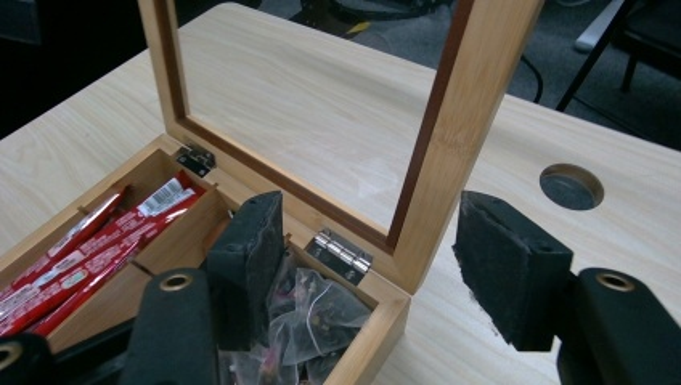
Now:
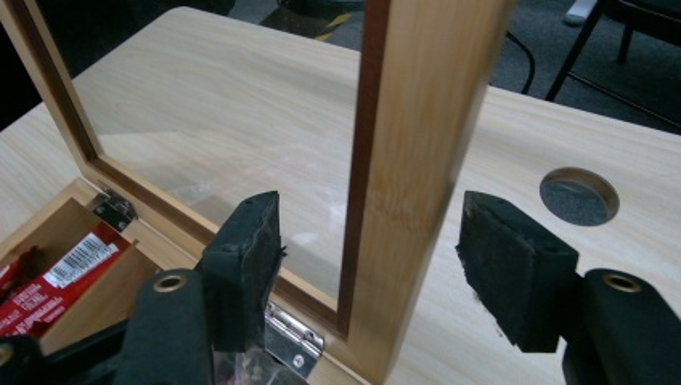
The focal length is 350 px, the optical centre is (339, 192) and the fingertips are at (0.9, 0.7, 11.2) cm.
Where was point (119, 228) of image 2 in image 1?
[200, 174]
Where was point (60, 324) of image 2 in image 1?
[154, 244]
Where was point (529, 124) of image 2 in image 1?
[534, 126]
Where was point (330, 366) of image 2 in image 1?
[374, 278]
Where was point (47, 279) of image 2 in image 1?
[140, 210]
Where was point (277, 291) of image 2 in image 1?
[338, 220]
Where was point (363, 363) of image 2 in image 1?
[403, 273]
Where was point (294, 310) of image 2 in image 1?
[352, 234]
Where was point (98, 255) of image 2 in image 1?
[179, 196]
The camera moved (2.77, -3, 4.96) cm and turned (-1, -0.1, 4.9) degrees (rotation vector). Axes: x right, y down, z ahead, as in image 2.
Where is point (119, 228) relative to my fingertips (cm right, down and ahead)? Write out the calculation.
Same point in image 1: (200, 174)
Lens distortion: small
Corrected for the turn = (200, 174) rotated by (1, 0.1, -4.9) degrees = (199, 180)
Disparity in x = 199 − 119 = 80 px
Pixels from centre = 199 − 339 = -140 px
Depth = (focal length × move right − pixels from centre × move ahead) ÷ disparity = (350 × 2.77 − (-140) × 4.96) ÷ 80 = (969.5 − (-694.4)) ÷ 80 = 1663.9 ÷ 80 = 20.8 cm
Right of the camera = (x − centre x) × depth ÷ focal length = (119 − 339) × 20.8 ÷ 350 = -13.1 cm
Down from the camera = (y − centre y) × depth ÷ focal length = (228 − 192) × 20.8 ÷ 350 = 2.1 cm
From the fingertips = (right, down, depth) − fingertips = (-13.1, 2.1, 20.8) − (0.9, 0.7, 11.2) = (-14.0, 1.4, 9.6) cm
Between the fingers? no
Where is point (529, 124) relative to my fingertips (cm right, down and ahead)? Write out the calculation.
Same point in image 1: (534, 126)
Lens distortion: small
Corrected for the turn = (534, 126) rotated by (1, 0.1, -4.9) degrees = (529, 103)
Disparity in y = 103 − 124 = -21 px
Pixels from centre = 103 − 192 = -89 px
Depth = (focal length × move down − pixels from centre × move ahead) ÷ disparity = (350 × (-3) − (-89) × 4.96) ÷ (-21) = (-1050 − (-441.44)) ÷ (-21) = -608.56 ÷ (-21) = 29.0 cm
Right of the camera = (x − centre x) × depth ÷ focal length = (529 − 339) × 29.0 ÷ 350 = 15.7 cm
Down from the camera = (y − centre y) × depth ÷ focal length = (124 − 192) × 29.0 ÷ 350 = -5.6 cm
From the fingertips = (right, down, depth) − fingertips = (15.7, -5.6, 29.0) − (0.9, 0.7, 11.2) = (14.8, -6.3, 17.8) cm
Between the fingers? no
